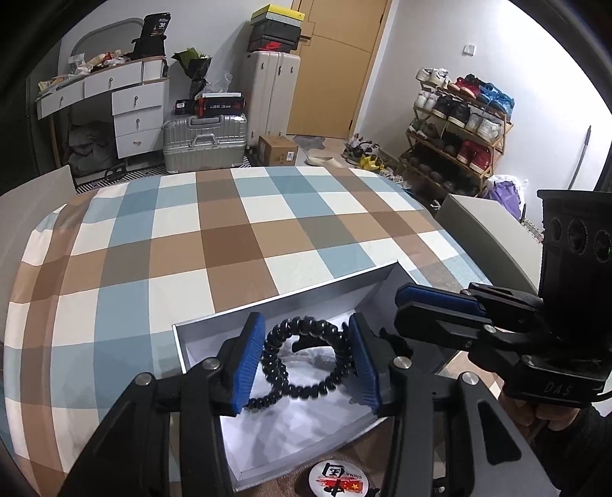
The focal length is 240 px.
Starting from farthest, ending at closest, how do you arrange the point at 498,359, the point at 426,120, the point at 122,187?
1. the point at 426,120
2. the point at 122,187
3. the point at 498,359

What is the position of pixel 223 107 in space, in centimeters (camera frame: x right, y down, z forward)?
(-43.6, -80.9, 98.9)

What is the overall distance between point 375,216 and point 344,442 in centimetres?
33.5

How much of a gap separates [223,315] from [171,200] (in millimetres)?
250

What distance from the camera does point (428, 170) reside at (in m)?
1.31

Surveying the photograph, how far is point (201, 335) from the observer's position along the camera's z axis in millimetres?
135

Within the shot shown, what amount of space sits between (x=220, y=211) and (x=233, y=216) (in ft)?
0.07

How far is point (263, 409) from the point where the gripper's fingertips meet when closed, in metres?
0.08

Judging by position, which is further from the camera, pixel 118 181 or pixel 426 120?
pixel 426 120

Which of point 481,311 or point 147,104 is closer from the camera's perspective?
point 481,311

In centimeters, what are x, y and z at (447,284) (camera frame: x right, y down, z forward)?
(19.9, 3.2, 28.9)

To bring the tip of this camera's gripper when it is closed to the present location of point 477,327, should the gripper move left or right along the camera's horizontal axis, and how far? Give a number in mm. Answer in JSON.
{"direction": "right", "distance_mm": 84}

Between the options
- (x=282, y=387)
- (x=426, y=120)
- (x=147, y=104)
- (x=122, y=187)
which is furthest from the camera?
(x=426, y=120)

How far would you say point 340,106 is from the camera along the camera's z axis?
6.203 feet

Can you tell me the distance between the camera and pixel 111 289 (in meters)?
0.18

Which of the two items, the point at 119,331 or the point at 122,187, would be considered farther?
the point at 122,187

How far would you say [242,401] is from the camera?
0.223 feet

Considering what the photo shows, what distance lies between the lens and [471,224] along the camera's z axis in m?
0.38

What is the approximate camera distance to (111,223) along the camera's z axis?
0.782 feet

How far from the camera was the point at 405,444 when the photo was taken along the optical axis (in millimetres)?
40

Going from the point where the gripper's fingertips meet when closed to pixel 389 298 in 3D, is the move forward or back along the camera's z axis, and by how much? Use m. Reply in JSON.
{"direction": "forward", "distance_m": 0.077}

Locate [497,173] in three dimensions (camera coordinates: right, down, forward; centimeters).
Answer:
(118.2, -54.6, 101.9)

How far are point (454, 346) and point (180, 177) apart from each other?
42.3 cm

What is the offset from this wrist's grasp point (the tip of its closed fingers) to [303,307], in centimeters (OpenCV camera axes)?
(-0.2, 0.0, 4.3)

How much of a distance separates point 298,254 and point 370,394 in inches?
8.25

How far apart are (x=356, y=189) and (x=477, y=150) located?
1151mm

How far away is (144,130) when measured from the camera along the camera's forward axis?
3.332 feet
